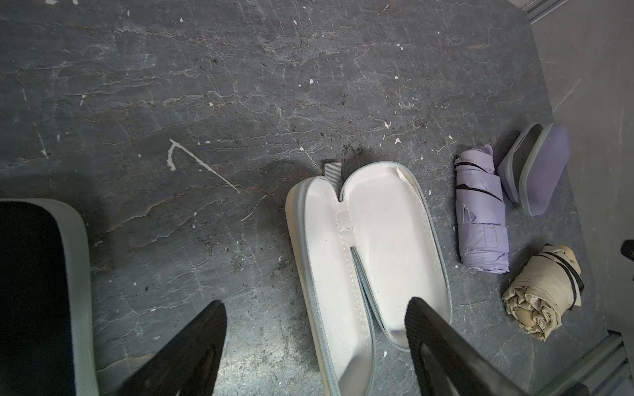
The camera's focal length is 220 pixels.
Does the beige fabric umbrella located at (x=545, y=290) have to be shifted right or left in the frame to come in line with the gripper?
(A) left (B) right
(A) left
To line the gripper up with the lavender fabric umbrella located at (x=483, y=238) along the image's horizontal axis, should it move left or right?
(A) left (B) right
(B) right
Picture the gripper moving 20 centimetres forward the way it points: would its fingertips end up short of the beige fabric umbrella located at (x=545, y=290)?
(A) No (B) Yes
(A) No
